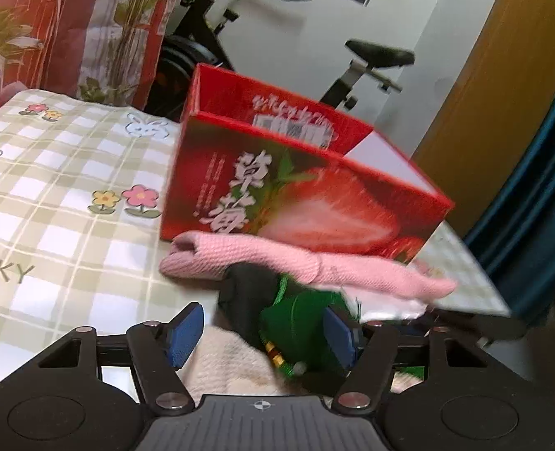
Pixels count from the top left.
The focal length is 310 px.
Measured from the camera, the cream cloth located at (227,362) is 7 in away.
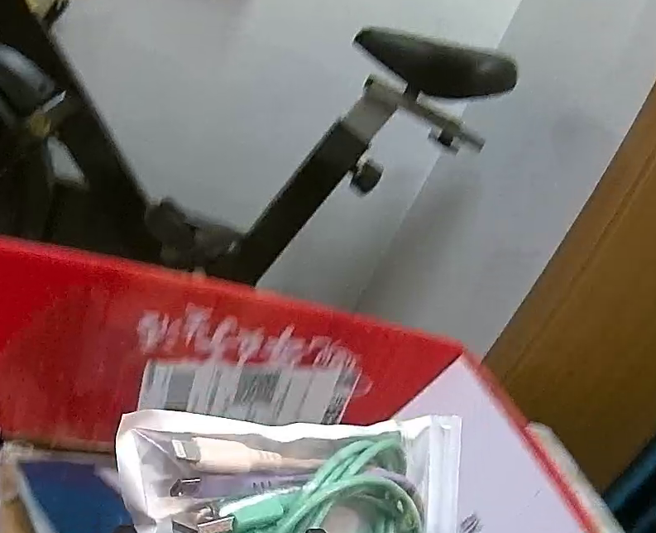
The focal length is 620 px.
Measured from the camera, the open red cardboard box located at (214,333) is 12 in away.
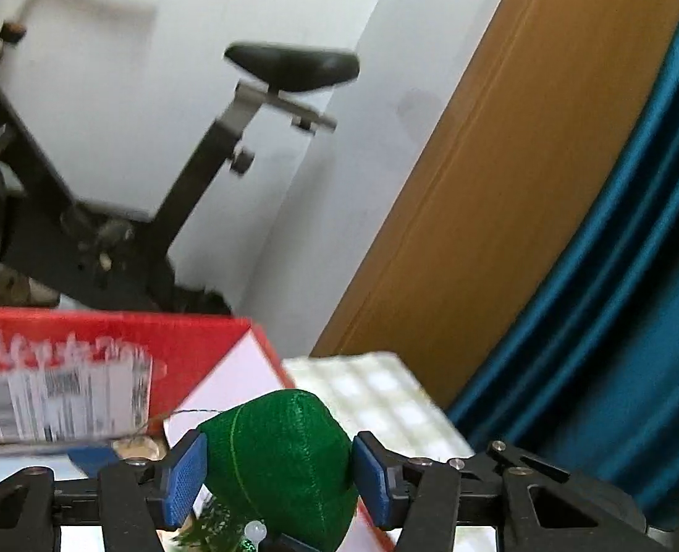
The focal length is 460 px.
Measured from the camera, the exercise bike located at (36,169) is 29 in away.
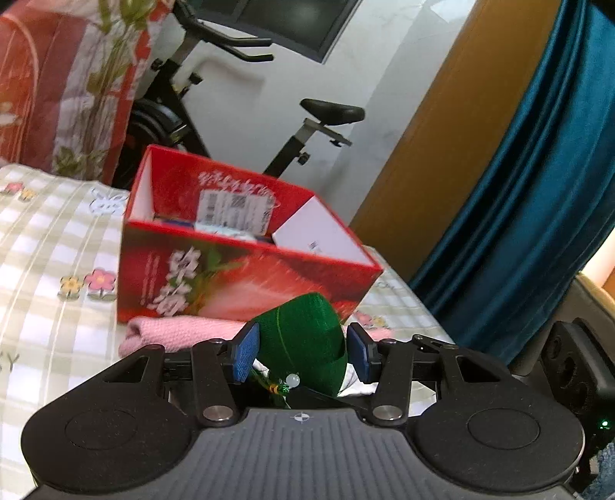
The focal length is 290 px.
Measured from the camera, the white wall located at (238,127) is 48 in away.
